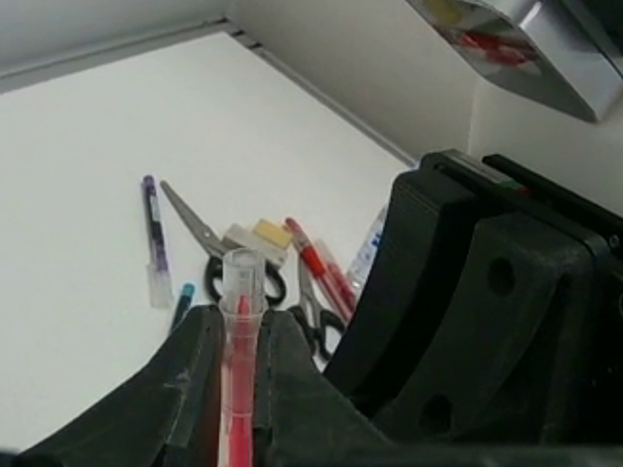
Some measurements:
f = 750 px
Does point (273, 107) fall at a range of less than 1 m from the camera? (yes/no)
Yes
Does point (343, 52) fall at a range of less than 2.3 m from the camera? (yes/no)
Yes
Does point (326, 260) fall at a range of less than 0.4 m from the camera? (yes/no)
No
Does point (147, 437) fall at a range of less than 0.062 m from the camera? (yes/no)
No
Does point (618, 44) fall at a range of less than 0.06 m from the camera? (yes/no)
No
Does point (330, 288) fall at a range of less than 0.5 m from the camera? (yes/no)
No
